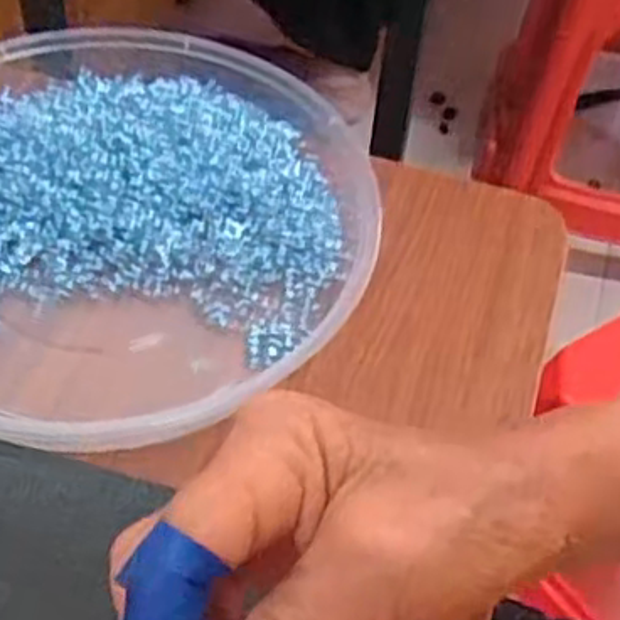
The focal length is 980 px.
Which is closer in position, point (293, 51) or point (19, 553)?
point (19, 553)

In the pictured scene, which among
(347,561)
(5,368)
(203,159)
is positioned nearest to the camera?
(347,561)

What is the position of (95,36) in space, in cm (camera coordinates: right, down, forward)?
(-10.6, -13.4, 48.3)

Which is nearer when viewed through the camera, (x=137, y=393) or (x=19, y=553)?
(x=19, y=553)

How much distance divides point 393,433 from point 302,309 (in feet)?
0.601

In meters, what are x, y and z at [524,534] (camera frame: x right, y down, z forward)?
(0.051, 0.054, 0.236)

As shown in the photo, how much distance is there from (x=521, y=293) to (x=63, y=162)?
0.212m

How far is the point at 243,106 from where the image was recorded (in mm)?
466

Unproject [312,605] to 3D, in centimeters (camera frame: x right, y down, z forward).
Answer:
(0.0, 6.8, 22.3)

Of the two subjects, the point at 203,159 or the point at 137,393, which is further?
the point at 203,159

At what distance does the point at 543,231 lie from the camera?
0.472m

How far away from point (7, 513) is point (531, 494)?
195mm

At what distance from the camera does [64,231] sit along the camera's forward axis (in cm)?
42.3

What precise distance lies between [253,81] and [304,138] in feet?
0.140

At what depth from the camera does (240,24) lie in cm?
131.9

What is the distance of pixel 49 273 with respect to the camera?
41.9cm

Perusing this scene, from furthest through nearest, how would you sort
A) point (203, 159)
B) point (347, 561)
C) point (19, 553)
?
1. point (203, 159)
2. point (19, 553)
3. point (347, 561)

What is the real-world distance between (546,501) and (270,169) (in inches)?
9.64

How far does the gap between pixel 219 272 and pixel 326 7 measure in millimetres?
941

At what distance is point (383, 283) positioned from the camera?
1.427 feet

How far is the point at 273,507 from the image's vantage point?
0.226 m

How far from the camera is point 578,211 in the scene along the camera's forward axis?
3.564ft

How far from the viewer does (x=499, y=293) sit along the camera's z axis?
44.7 centimetres
